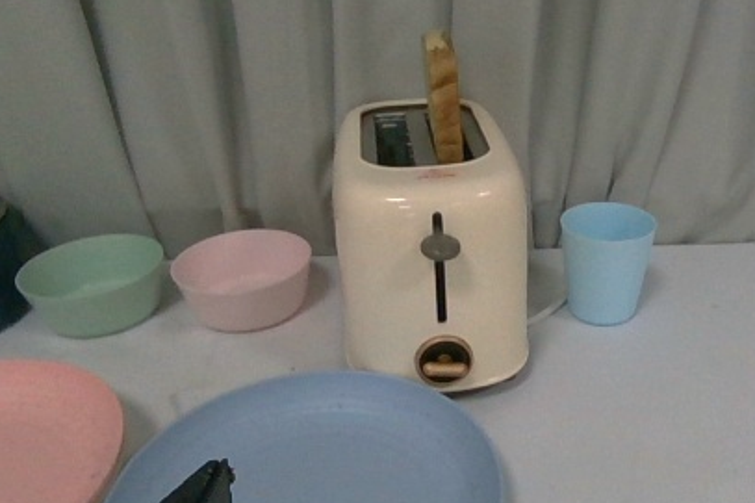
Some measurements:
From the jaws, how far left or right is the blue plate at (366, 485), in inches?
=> left: 2 in
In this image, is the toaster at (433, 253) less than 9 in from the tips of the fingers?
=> no
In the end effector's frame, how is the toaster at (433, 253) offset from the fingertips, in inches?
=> left: 1 in, down: 5 in and forward: 13 in
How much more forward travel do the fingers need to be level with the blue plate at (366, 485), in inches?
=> approximately 10 in
